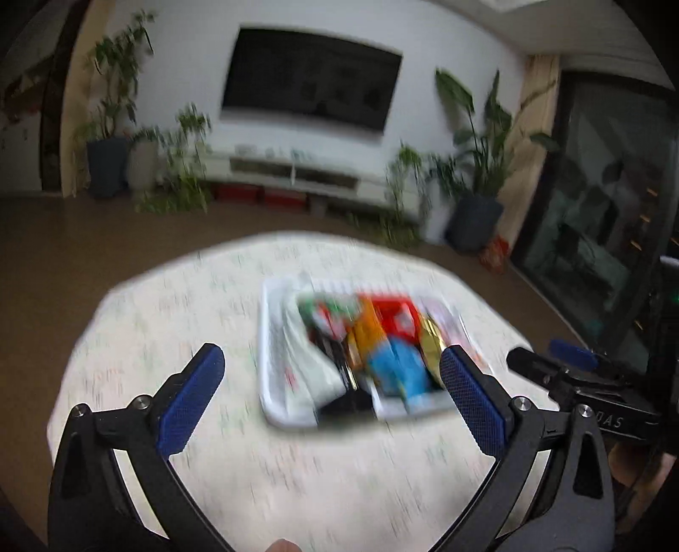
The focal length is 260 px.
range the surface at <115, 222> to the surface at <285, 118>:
1.61 m.
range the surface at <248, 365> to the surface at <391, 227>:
2.17 m.
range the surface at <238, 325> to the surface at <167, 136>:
2.25 m.
